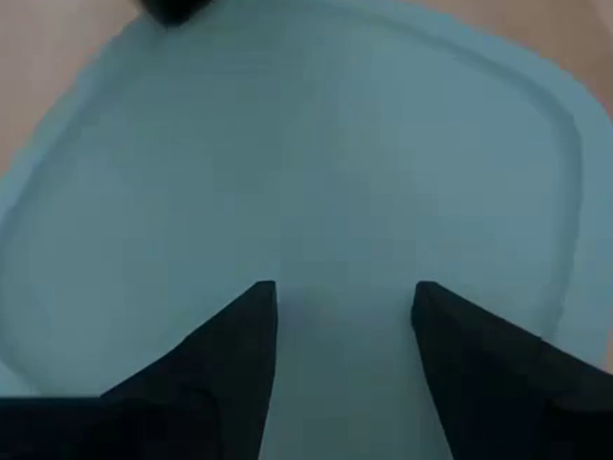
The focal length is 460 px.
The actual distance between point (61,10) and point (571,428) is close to 11 inches.
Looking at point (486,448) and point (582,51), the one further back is point (582,51).
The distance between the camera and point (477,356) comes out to 3 inches.
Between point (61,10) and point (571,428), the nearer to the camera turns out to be point (571,428).
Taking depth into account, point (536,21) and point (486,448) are 8 inches apart.
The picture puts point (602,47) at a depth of 8 inches.
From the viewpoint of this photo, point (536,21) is 9 inches away.
